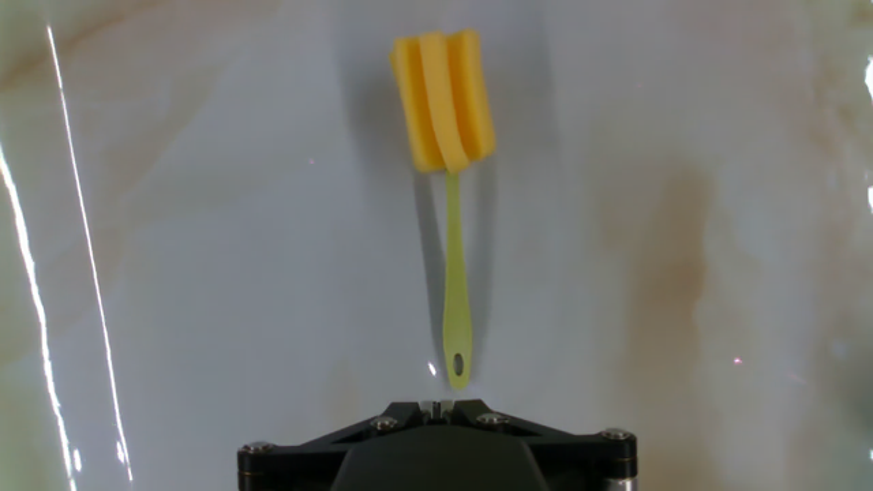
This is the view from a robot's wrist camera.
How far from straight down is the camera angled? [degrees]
about 1°
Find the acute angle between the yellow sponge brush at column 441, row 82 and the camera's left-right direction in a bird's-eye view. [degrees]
about 80°
